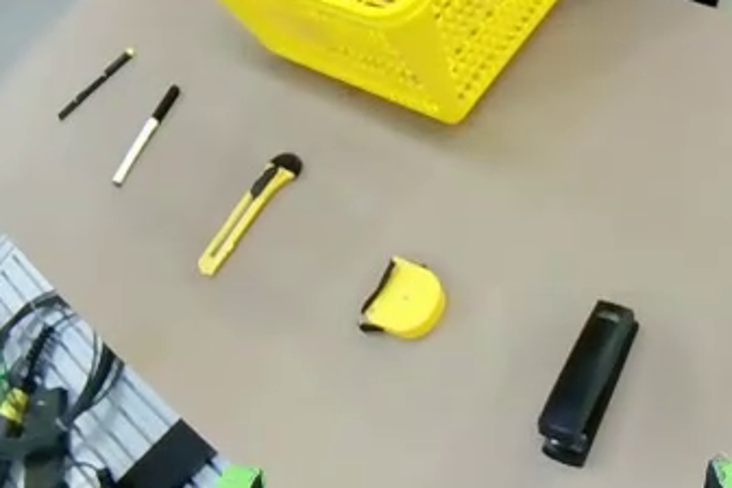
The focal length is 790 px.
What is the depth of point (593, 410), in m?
0.527
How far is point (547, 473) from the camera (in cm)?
55.2
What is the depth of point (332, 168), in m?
0.751
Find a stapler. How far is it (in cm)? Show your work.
Position in the image: (589, 380)
Endpoints: (560, 371), (610, 391)
Span in the image = √((610 - 560)² + (391 - 371)²) = 54 px
Actual span ≈ 3.8 cm
Depth = focal length · actual span / span in the image = 790 · 3.8 / 54 = 55.6 cm
